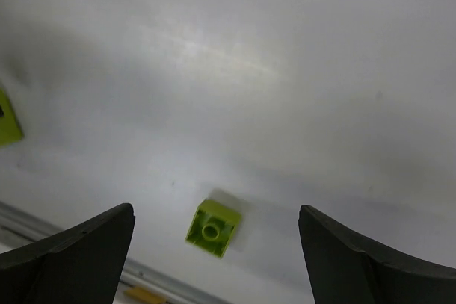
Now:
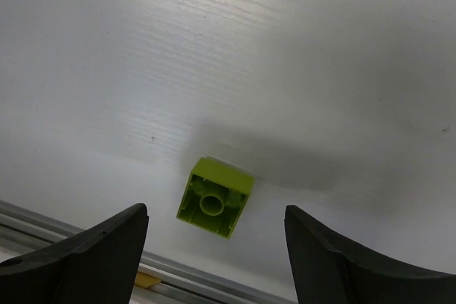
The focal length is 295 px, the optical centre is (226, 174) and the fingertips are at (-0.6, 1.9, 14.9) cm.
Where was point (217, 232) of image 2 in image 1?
[213, 253]
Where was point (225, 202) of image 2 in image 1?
[219, 231]
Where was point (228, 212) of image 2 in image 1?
[221, 238]
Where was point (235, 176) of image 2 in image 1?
[227, 212]
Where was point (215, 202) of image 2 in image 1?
[212, 230]
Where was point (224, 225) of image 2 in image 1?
[218, 248]
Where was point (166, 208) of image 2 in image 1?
[177, 235]
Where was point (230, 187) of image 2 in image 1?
[224, 220]
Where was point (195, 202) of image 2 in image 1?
[199, 230]
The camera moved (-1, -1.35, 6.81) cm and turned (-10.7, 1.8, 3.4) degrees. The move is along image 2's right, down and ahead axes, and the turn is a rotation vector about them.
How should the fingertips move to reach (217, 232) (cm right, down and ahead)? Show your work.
In image 1: (213, 253)
Lens distortion: small
Corrected for the turn = (213, 253) rotated by (10.7, -1.8, -3.4) degrees = (207, 197)
Parallax in y = 197 − 232 = -35 px
Pixels from centre = 197 − 174 = 23 px
Depth = (focal length × move down − pixels from centre × move ahead) ÷ parallax = (295 × (-1.35) − 23 × 6.81) ÷ (-35) = (-398.25 − 156.63) ÷ (-35) = -554.88 ÷ (-35) = 15.9 cm
Right of the camera = (x − centre x) × depth ÷ focal length = (217 − 226) × 15.9 ÷ 295 = -0.5 cm
Down from the camera = (y − centre y) × depth ÷ focal length = (232 − 174) × 15.9 ÷ 295 = 3.1 cm
Offset = (right, down, depth) − fingertips = (-0.5, 3.1, 15.9) − (-0.6, 1.9, 14.9) = (0.1, 1.2, 1.0) cm
Would the fingertips close on that exact spot? maybe
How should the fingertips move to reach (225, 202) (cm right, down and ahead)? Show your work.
In image 1: (219, 231)
Lens distortion: small
Corrected for the turn = (219, 231) rotated by (10.7, -1.8, -3.4) degrees = (212, 176)
Parallax in y = 176 − 202 = -26 px
Pixels from centre = 176 − 174 = 2 px
Depth = (focal length × move down − pixels from centre × move ahead) ÷ parallax = (295 × (-1.35) − 2 × 6.81) ÷ (-26) = (-398.25 − 13.62) ÷ (-26) = -411.87 ÷ (-26) = 15.8 cm
Right of the camera = (x − centre x) × depth ÷ focal length = (225 − 226) × 15.8 ÷ 295 = -0.1 cm
Down from the camera = (y − centre y) × depth ÷ focal length = (202 − 174) × 15.8 ÷ 295 = 1.5 cm
Offset = (right, down, depth) − fingertips = (-0.1, 1.5, 15.8) − (-0.6, 1.9, 14.9) = (0.5, -0.4, 0.9) cm
Would the fingertips close on that exact spot? maybe
